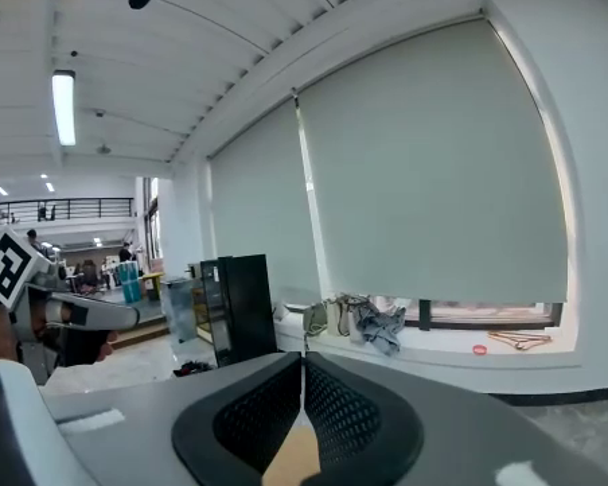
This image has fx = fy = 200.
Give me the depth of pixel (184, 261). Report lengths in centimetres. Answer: 327 cm
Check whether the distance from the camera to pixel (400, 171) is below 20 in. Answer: no
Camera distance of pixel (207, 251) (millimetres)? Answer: 2821 mm
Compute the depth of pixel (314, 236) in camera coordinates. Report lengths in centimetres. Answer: 180 cm
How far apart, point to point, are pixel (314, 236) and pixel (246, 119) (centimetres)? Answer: 166 cm
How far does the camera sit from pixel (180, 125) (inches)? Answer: 95 in
